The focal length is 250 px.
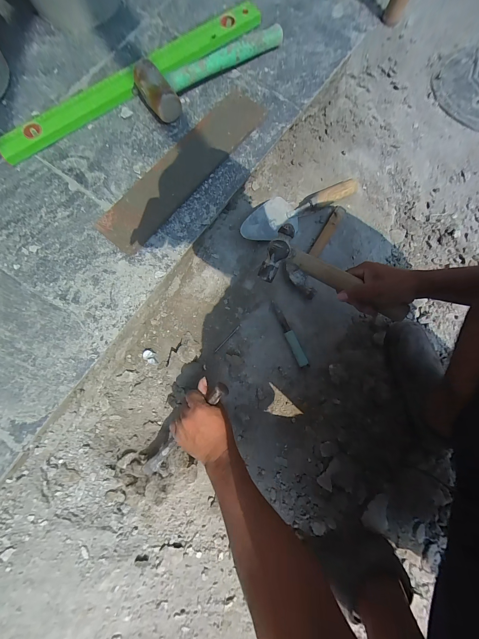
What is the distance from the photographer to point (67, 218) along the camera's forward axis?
461mm

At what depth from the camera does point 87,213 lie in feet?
1.52

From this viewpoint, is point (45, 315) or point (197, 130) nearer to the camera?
point (45, 315)

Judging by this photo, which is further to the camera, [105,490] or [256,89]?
[256,89]

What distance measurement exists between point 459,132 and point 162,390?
1102mm

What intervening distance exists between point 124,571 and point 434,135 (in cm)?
128.9

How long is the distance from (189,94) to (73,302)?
19.09 inches

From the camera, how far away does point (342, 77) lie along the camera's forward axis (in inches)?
24.69

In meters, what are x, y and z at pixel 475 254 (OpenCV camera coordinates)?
(0.630, -0.173, 0.656)

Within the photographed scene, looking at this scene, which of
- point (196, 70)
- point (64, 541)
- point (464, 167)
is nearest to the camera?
point (64, 541)

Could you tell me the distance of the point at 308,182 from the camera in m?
0.59

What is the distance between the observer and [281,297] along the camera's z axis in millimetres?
540

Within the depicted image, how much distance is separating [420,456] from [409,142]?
0.84 meters

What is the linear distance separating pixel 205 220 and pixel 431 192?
0.67 metres

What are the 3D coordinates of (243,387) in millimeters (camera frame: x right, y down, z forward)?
(9, 141, 507)

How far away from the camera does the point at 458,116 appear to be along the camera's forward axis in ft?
2.44

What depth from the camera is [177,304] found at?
0.53 meters

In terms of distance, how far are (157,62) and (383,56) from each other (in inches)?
29.54

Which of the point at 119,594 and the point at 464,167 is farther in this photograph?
the point at 464,167

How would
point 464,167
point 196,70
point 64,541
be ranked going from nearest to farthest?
point 64,541 < point 196,70 < point 464,167

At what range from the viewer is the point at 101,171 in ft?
1.57

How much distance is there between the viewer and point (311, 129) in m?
0.62

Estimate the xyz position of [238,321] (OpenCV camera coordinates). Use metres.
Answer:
(-0.002, 0.003, 0.536)
